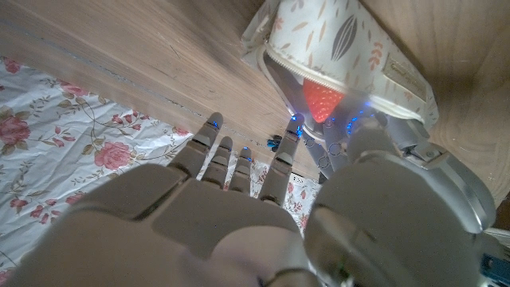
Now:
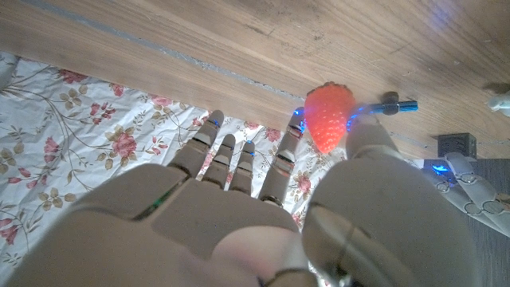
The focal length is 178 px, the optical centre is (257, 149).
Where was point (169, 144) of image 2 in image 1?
[77, 137]
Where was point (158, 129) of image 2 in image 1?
[65, 119]
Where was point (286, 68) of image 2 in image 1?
[196, 101]
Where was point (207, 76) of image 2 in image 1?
[125, 85]
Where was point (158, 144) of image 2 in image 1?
[62, 136]
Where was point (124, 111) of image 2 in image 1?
[18, 91]
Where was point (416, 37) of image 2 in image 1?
[273, 110]
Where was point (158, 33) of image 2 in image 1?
[63, 42]
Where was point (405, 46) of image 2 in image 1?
[270, 113]
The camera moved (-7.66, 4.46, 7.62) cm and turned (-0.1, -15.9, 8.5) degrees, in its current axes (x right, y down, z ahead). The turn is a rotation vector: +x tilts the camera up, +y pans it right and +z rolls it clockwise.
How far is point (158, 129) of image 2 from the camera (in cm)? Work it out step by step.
Same point in image 1: (65, 119)
Lens distortion: small
Corrected for the turn = (65, 119) rotated by (0.1, 15.9, -8.5) degrees = (147, 145)
Disparity in y = 145 - 129 = 16 px
Pixels from centre = 145 - 149 = -4 px
Depth = (focal length · move down - pixels from centre · move ahead) / disparity = (178 · 4.46 - (-4) · 7.62) / 16 = (793.88 - (-30.48)) / 16 = 824.36 / 16 = 51.5 cm
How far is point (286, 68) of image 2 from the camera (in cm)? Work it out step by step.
Same point in image 1: (196, 101)
Lens distortion: small, but non-square pixels can throw off triangulation
Depth ≈ 28.2 cm
